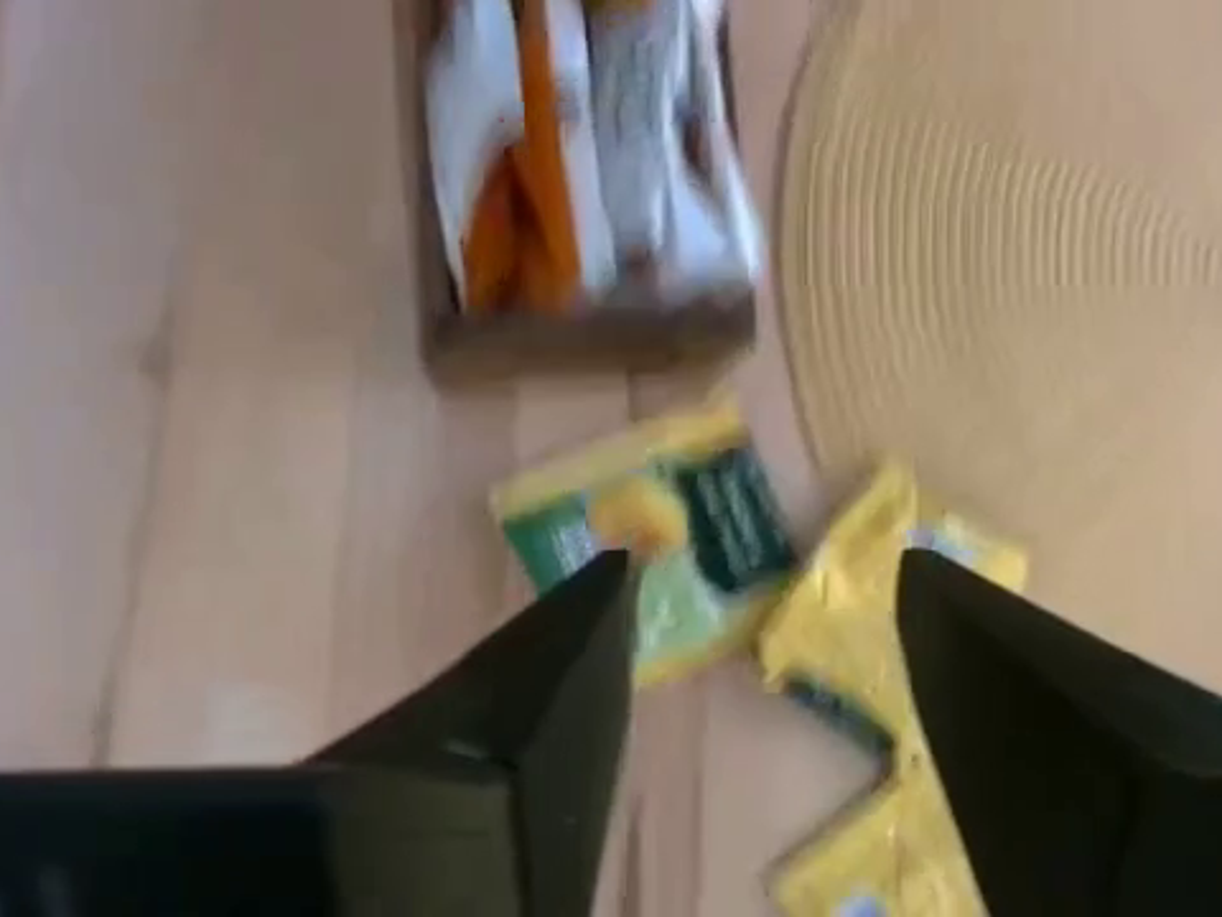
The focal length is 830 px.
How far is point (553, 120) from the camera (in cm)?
15.7
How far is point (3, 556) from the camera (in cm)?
20.0
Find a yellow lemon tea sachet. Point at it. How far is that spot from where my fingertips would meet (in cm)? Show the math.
Where the fingertips would meet: pixel (783, 595), depth ≈ 10.9 cm
Yellow lemon tea sachet: pixel (660, 492), depth ≈ 23.6 cm
Ahead = object depth − fingertip depth = 23.6 − 10.9 = 12.7 cm
Right of the fingertips ≈ -2.2 cm
Down from the fingertips ≈ -0.7 cm
Straight-line distance = √(ahead² + right² + down²) = √(12.7² + (-2.2)² + (-0.7)²) = 12.9 cm
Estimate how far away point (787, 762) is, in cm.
24.1
